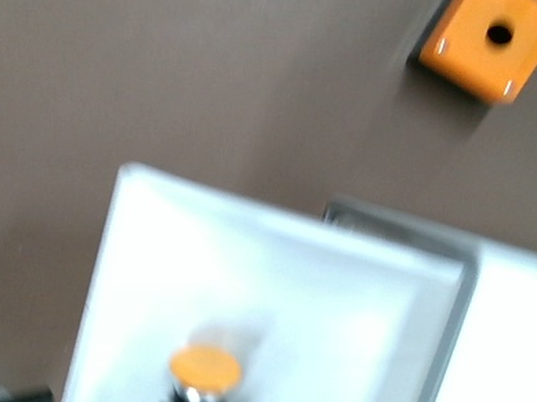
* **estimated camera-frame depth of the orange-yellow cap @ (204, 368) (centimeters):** 29.9
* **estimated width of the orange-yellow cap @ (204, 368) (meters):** 0.027
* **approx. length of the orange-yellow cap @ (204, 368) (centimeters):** 4.1
